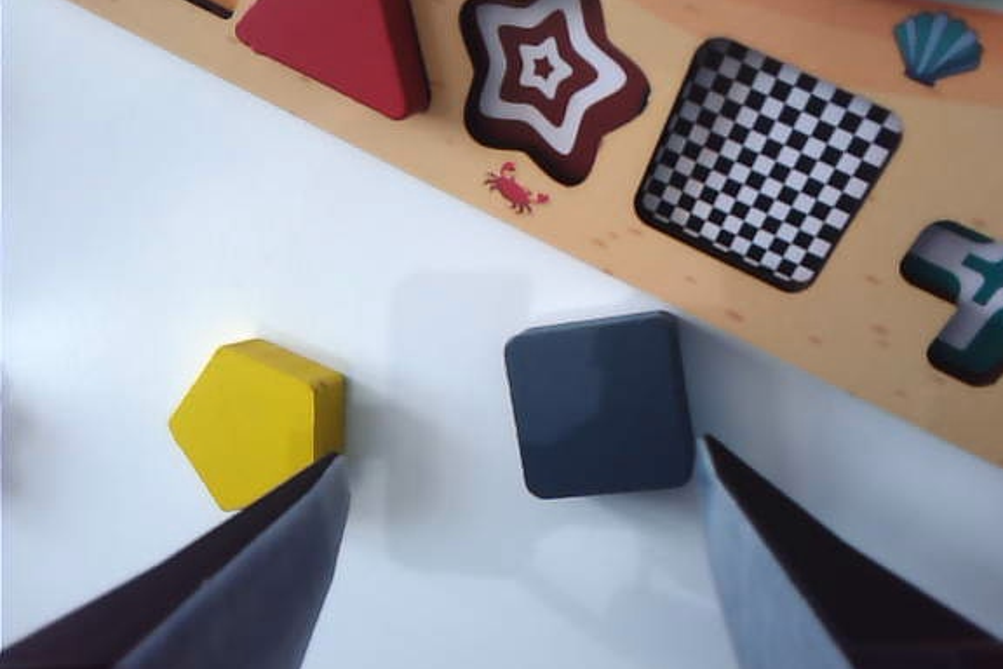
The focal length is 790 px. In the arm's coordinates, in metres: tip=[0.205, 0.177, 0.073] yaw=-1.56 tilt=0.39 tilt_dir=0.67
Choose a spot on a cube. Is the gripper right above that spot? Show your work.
Cube: pixel (603, 405)
Where the gripper would land: (538, 449)
Offset right in the image ≈ 0.012 m
Offset up in the image ≈ 0.011 m
Image right, in the arm's axes = (cos(yaw), sin(yaw)) = (cos(-1.56), sin(-1.56)) = (0.011, -1.000)
Image up, in the arm's axes = (-sin(yaw), cos(yaw)) = (1.000, 0.011)
Move = offset right × image right + offset up × image up = 0.012 × (0.011, -1.000) + 0.011 × (1.000, 0.011) = (0.011, -0.012) m
New position = tip + move = (0.205, 0.177) + (0.011, -0.012) = (0.216, 0.165) m
Distance to move = √(0.011² + (-0.012)²) = 0.016 m
Lined up (within 0.02 m)? 0.016 < 0.02, so yes
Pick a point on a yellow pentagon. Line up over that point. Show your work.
Yellow pentagon: pixel (258, 422)
Where the gripper would land: (538, 449)
Offset right in the image ≈ -0.059 m
Offset up in the image ≈ -0.002 m
Image right, in the arm's axes = (cos(yaw), sin(yaw)) = (cos(-1.56), sin(-1.56)) = (0.011, -1.000)
Image up, in the arm's axes = (-sin(yaw), cos(yaw)) = (1.000, 0.011)
Move = offset right × image right + offset up × image up = -0.059 × (0.011, -1.000) + (-0.002) × (1.000, 0.011) = (-0.003, 0.059) m
New position = tip + move = (0.205, 0.177) + (-0.003, 0.059) = (0.202, 0.236) m
Distance to move = √((-0.003)² + 0.059²) = 0.059 m
Lined up to begin with (within 0.02 m)? 0.059 ≥ 0.02, so no
